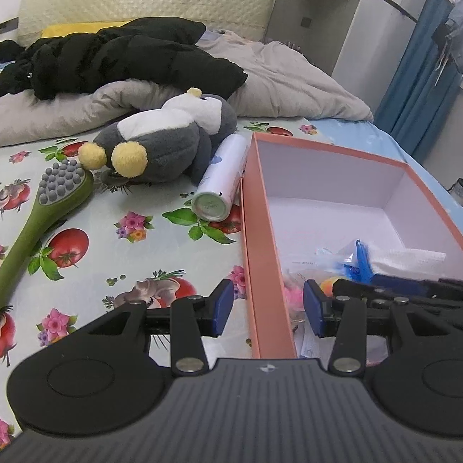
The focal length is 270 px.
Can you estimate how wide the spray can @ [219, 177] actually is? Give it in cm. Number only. 5.2
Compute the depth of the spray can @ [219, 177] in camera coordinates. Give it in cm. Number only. 38.8
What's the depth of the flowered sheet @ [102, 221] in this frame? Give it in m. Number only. 0.339
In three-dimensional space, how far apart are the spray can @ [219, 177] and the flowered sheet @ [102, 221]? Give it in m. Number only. 0.190
